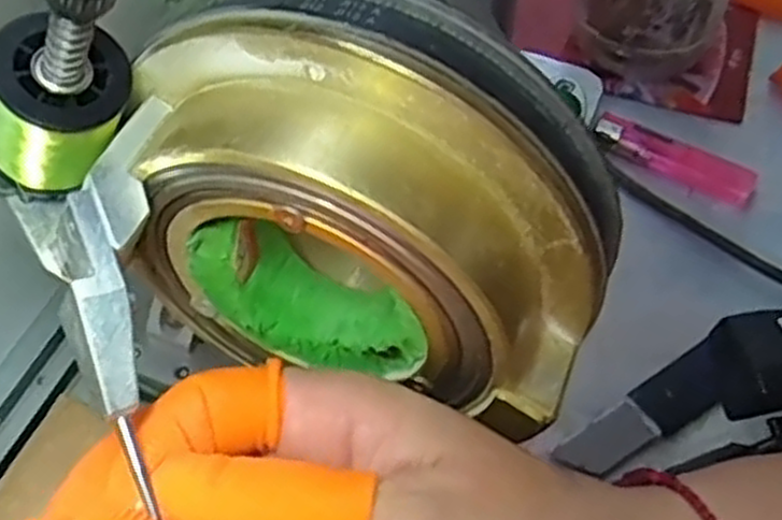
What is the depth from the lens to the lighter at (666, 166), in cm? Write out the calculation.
Edges: (594, 130), (755, 194)
Physical span across the view: about 8.2 cm
Span in pixels = sqrt((755 - 594)^2 + (194 - 130)^2) = 173 px
Focal length: about 850 px
Distance = focal length * physical span / span in pixels = 850 * 8.2 / 173 = 40.3 cm
